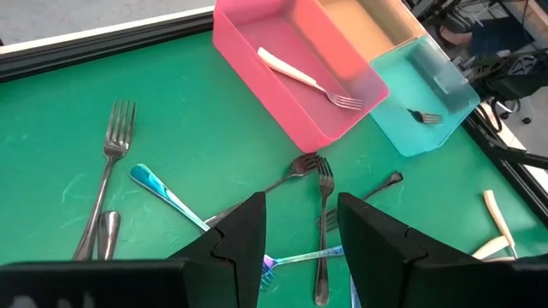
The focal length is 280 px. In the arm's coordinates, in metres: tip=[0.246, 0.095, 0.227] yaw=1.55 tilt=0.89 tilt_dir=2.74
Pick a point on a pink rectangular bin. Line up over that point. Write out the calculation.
Pink rectangular bin: at (282, 95)
Where the gripper would land: (196, 261)
Error right in the picture ≈ 0.077 m
Error up in the picture ≈ 0.207 m
Picture right, in the arm's axes = (cos(yaw), sin(yaw)) = (cos(1.55), sin(1.55)) = (0.021, 1.000)
Picture up, in the arm's axes = (-sin(yaw), cos(yaw)) = (-1.000, 0.021)
Move = error right × picture right + error up × picture up = 0.077 × (0.021, 1.000) + 0.207 × (-1.000, 0.021) = (-0.205, 0.081) m
Target = tip + move = (0.246, 0.095) + (-0.205, 0.081) = (0.041, 0.176) m
Distance to move = √((-0.205)² + 0.081²) = 0.220 m
Already lined up (within 0.02 m)? 0.220 ≥ 0.02, so no
